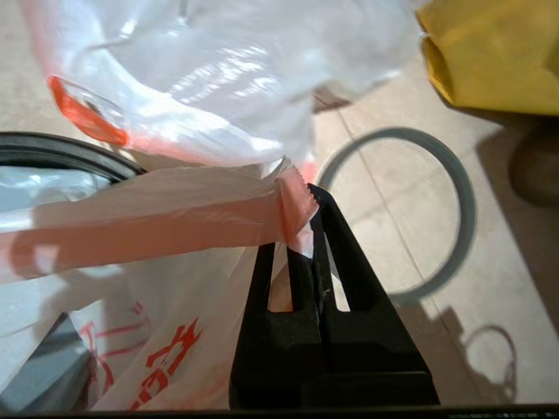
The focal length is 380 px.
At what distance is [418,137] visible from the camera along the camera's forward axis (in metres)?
0.575

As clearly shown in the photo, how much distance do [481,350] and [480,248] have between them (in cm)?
16.3

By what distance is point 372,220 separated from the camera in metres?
0.561

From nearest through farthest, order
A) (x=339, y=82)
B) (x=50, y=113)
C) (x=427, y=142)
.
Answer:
(x=339, y=82)
(x=50, y=113)
(x=427, y=142)

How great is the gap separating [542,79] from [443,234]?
240mm

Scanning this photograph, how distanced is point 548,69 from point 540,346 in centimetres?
44.2

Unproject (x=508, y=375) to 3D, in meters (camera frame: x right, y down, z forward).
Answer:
(0.370, 0.269, 0.619)

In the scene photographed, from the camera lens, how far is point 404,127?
56.9 centimetres

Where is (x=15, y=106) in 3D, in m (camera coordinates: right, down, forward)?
(-0.347, -0.135, 0.477)

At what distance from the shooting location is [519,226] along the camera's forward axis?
62.5 cm

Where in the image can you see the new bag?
(67, 233)

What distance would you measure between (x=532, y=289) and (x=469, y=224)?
16.5 cm

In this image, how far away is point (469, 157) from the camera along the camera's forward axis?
600 mm

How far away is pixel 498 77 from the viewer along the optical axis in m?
0.502

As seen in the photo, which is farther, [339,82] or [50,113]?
[50,113]

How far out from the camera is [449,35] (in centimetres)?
50.9

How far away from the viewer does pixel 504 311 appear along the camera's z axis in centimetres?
61.7

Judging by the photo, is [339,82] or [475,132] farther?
[475,132]
